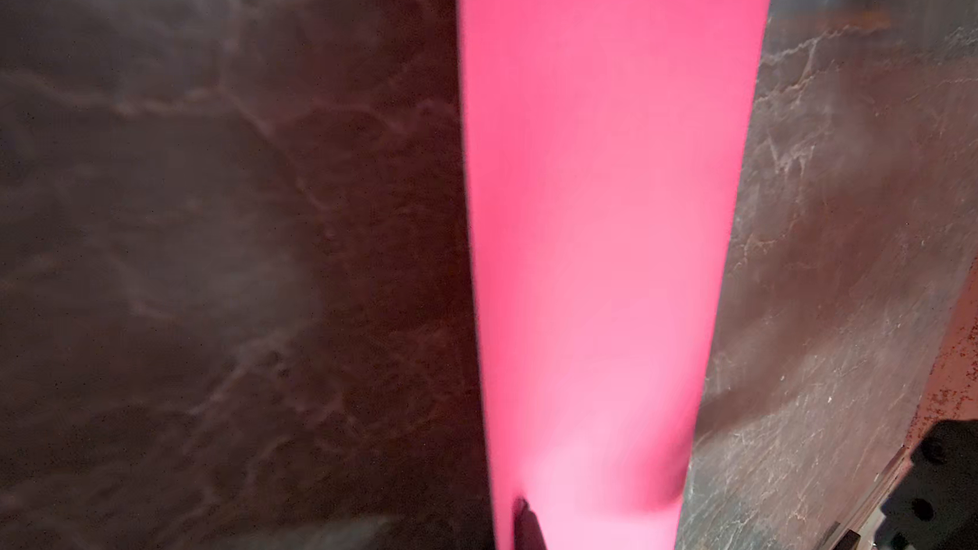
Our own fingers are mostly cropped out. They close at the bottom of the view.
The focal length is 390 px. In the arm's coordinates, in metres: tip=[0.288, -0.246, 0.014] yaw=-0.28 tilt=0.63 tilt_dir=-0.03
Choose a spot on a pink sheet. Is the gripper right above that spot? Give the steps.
Pink sheet: pixel (609, 56)
Spot straight below the gripper: (507, 522)
Error right in the picture ≈ 0.020 m
Error up in the picture ≈ 0.097 m
Picture right, in the arm's axes = (cos(yaw), sin(yaw)) = (cos(-0.28), sin(-0.28)) = (0.961, -0.276)
Picture up, in the arm's axes = (-sin(yaw), cos(yaw)) = (0.276, 0.961)
Move = error right * picture right + error up * picture up = 0.020 * (0.961, -0.276) + 0.097 * (0.276, 0.961) = (0.046, 0.088) m
Goal = tip + move = (0.288, -0.246) + (0.046, 0.088) = (0.334, -0.158) m
Distance to move = sqrt(0.046^2 + 0.088^2) = 0.099 m
Lined up (within 0.02 m)? 0.099 >= 0.02, so no
